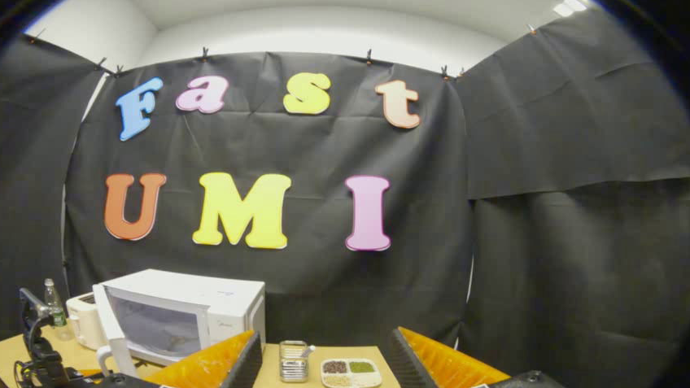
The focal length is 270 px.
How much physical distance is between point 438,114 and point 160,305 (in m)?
1.334

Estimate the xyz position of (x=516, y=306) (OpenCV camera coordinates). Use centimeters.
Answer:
(62.5, 40.9, 69.4)

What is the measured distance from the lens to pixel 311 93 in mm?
1073

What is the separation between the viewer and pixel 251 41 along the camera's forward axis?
1091mm

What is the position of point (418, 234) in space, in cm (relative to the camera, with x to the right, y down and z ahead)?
(30.3, 18.0, 102.6)

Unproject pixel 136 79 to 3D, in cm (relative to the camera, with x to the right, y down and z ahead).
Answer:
(-103.5, -75.4, 90.1)

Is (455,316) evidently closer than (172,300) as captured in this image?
No

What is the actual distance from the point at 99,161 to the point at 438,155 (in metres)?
1.549

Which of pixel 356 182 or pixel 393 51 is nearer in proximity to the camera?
pixel 356 182

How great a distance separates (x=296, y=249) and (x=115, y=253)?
2.576ft

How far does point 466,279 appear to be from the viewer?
99.3 centimetres

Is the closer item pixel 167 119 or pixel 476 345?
pixel 476 345

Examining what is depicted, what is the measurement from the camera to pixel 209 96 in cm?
97.3

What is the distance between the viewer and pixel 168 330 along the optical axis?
1.704 ft

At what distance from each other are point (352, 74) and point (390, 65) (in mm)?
244

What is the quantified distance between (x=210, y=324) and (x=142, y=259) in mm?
623

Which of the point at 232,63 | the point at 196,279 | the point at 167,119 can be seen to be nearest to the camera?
the point at 196,279

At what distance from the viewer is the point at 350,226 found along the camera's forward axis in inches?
38.12

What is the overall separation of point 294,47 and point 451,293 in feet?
4.940

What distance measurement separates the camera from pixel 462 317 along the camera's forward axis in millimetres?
953

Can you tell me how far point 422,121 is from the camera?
113.6cm

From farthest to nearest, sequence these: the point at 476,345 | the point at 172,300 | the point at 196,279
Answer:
1. the point at 476,345
2. the point at 196,279
3. the point at 172,300

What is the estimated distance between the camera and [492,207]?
94.2 cm
